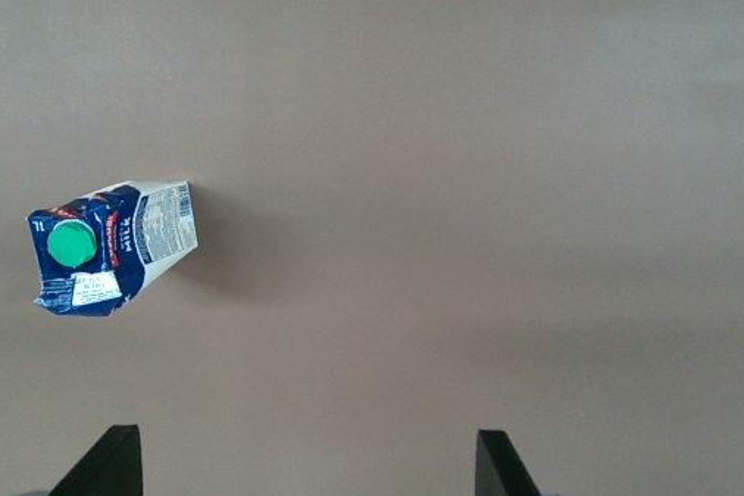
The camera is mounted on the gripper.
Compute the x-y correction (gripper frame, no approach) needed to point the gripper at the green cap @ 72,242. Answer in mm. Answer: In the gripper's own frame, pointing the fingers straight at the green cap @ 72,242 calls for a shift of 188 millimeters to the left and 27 millimeters up.
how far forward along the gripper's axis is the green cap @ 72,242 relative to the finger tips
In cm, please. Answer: 24.9 centimeters.
